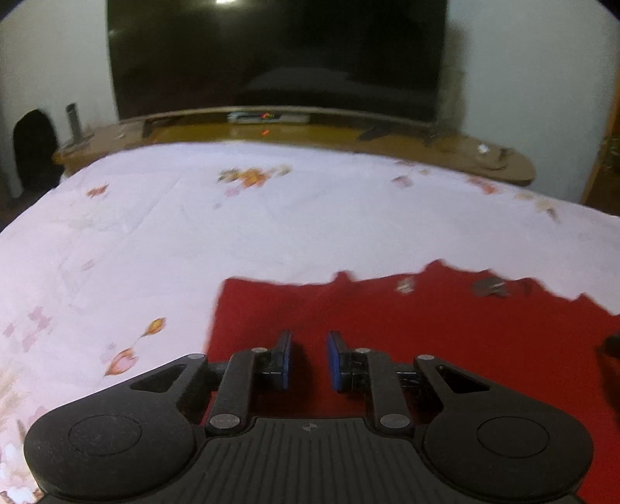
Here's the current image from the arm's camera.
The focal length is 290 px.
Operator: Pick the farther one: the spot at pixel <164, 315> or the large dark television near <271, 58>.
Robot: the large dark television near <271, 58>
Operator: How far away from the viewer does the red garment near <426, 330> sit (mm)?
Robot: approximately 207 millimetres
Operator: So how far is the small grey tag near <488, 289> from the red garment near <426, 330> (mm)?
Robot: approximately 96 millimetres
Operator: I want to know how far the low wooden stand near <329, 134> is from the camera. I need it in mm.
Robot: approximately 825 millimetres
